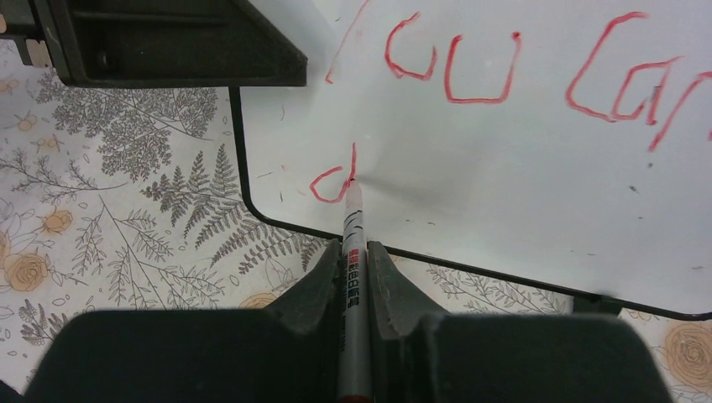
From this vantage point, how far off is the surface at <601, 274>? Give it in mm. 210mm
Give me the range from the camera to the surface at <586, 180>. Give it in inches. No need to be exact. 7in
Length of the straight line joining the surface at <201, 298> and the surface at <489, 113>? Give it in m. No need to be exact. 0.22m
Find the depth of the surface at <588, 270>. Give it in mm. 211mm
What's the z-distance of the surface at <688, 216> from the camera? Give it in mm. 177mm
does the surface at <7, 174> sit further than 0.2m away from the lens Yes
